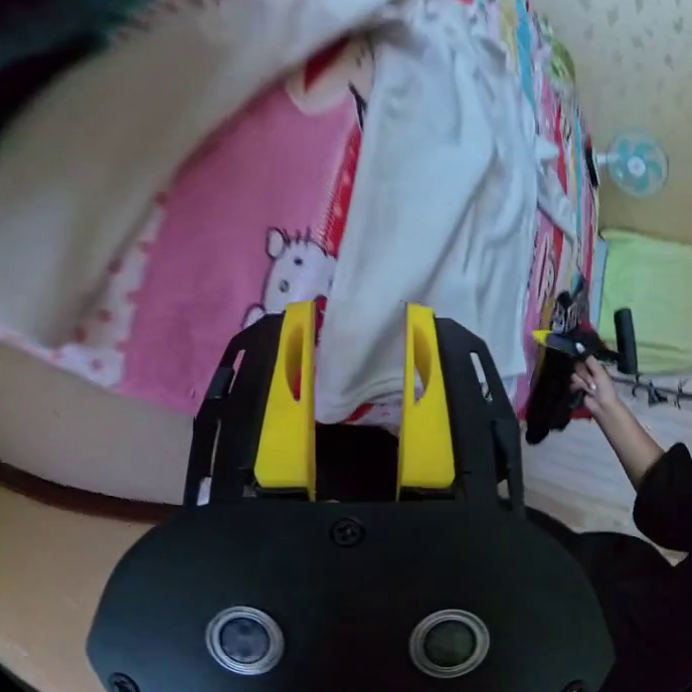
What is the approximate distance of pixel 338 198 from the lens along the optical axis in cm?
25.0

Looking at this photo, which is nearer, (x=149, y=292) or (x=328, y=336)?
(x=149, y=292)

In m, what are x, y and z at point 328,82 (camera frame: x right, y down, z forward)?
(-0.022, -0.264, 0.209)

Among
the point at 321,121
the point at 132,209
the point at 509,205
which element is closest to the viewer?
the point at 132,209

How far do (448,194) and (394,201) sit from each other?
0.09 meters

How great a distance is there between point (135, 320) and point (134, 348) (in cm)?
2.2

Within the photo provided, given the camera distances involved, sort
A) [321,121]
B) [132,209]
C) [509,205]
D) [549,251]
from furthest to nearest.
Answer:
[549,251] > [509,205] > [321,121] > [132,209]

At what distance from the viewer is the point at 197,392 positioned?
8.95 inches

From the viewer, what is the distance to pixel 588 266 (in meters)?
1.04

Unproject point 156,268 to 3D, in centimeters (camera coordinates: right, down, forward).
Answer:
(-14.2, -5.4, 18.0)

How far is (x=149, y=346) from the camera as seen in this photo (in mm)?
192

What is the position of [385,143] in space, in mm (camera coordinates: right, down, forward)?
(43, -225, 263)

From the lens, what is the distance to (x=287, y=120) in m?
0.20

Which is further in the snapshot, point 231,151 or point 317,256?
point 317,256

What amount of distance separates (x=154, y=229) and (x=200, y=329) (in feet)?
0.28

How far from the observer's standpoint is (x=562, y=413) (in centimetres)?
58.9

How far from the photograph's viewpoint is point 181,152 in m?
0.16

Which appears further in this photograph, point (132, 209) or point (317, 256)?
point (317, 256)

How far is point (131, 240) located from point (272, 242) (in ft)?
0.38

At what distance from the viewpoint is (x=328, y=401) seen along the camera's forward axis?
0.929ft

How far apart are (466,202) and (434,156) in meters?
0.08

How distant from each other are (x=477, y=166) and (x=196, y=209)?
0.38 m

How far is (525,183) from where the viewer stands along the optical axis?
0.48m
